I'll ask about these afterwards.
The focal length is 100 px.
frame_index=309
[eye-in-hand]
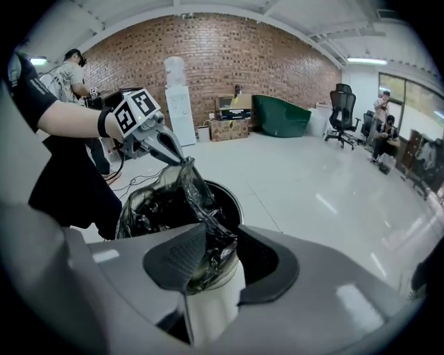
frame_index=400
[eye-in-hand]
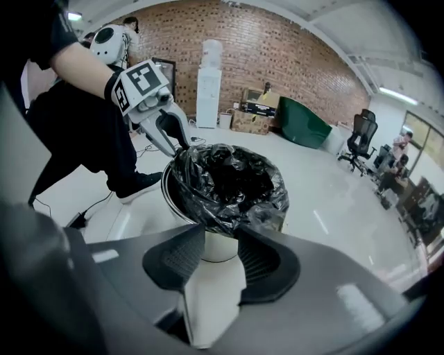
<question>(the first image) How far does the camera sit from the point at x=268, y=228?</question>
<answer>Estimated at 1.4 feet.</answer>
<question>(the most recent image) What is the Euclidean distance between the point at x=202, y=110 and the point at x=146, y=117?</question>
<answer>Around 4.8 feet.</answer>
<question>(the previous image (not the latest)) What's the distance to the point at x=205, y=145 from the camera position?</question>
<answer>4.8 feet from the camera.</answer>
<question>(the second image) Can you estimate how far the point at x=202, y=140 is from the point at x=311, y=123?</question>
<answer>About 5.6 feet apart.</answer>
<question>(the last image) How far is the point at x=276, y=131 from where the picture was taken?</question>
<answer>Roughly 6.6 feet.</answer>
